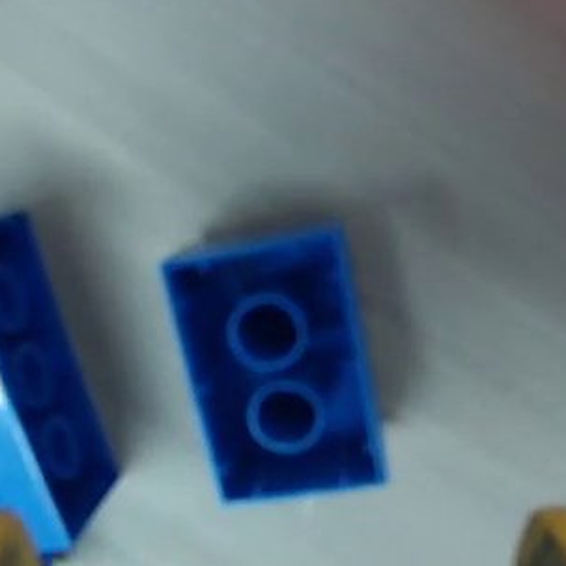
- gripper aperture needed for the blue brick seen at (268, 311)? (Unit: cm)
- around 3.1 centimetres
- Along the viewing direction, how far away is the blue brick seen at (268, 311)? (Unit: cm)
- around 13.8 centimetres
